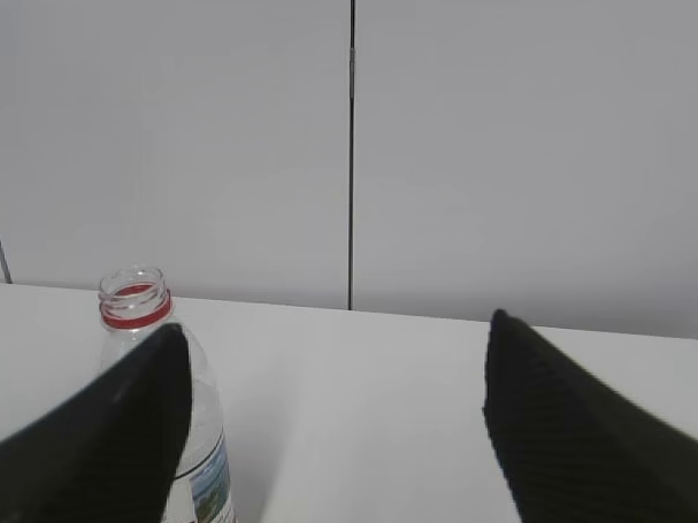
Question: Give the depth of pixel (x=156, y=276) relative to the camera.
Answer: 27.4 cm.

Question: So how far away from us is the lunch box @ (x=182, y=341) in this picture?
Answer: I don't see the lunch box anywhere in the frame.

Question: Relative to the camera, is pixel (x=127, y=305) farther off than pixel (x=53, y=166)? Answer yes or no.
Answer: No.

